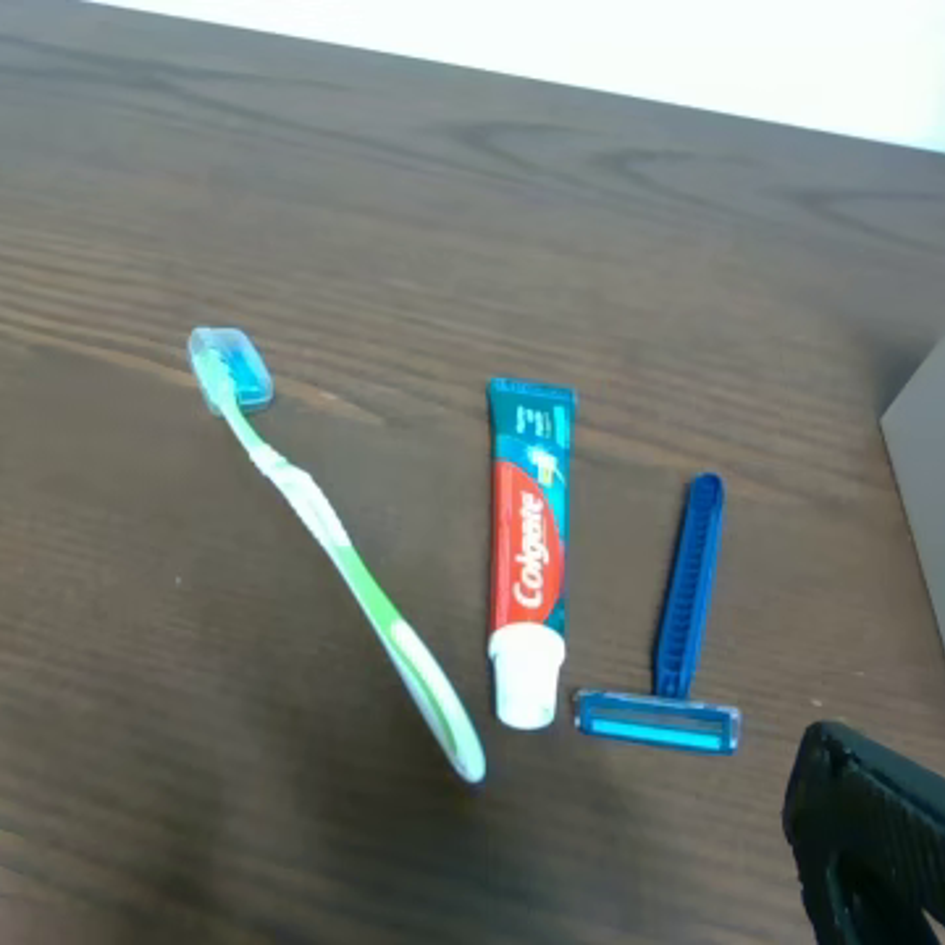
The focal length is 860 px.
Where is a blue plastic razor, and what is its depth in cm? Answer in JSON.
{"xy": [660, 720], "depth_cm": 24.2}
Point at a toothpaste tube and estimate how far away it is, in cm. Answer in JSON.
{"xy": [531, 408], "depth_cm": 31.8}
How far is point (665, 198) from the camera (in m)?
0.464
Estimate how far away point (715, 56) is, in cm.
53.3
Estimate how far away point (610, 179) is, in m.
0.472
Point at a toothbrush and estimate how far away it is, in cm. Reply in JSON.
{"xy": [229, 366], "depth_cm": 31.8}
